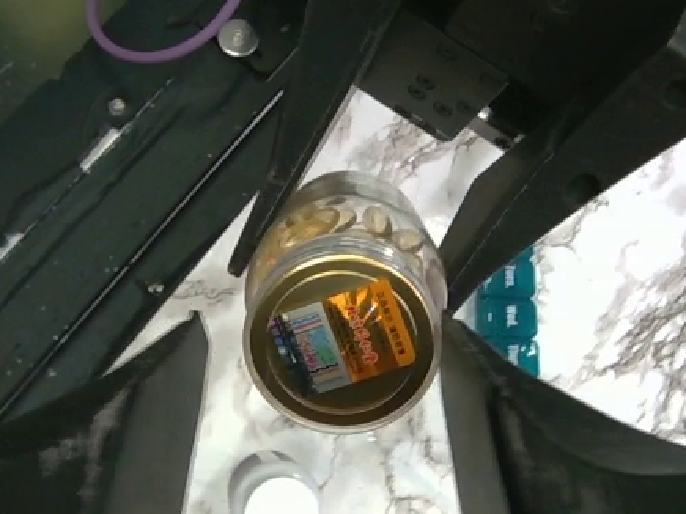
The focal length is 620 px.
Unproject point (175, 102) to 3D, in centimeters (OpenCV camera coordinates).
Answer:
(-11.9, -11.0, 44.0)

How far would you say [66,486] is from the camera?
7.3 centimetres

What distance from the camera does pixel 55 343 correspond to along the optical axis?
39.6cm

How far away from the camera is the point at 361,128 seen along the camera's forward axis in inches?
18.37

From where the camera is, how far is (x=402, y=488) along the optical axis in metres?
0.417

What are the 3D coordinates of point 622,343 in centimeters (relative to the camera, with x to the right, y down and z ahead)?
(21.5, 6.7, 47.3)

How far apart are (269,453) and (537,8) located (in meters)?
0.312

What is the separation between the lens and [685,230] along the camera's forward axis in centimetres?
50.7

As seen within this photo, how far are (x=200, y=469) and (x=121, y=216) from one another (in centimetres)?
17.6

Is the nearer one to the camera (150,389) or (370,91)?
(150,389)

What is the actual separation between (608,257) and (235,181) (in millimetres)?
295

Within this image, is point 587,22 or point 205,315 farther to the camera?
point 205,315

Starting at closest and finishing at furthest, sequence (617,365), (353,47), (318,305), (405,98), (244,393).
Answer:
(318,305), (353,47), (405,98), (244,393), (617,365)

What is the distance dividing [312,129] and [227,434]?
29.0 centimetres

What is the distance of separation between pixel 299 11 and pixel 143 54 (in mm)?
125

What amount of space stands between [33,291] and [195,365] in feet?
1.014

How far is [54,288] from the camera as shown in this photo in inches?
15.77

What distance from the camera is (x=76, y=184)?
41.5 cm

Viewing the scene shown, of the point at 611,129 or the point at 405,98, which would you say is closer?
the point at 611,129

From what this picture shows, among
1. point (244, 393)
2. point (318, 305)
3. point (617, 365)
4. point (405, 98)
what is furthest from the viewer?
point (617, 365)

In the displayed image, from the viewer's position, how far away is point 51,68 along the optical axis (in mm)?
426

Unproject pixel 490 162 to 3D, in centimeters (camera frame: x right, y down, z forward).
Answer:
(11.5, -7.4, 48.3)

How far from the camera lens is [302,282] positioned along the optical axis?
0.122 metres
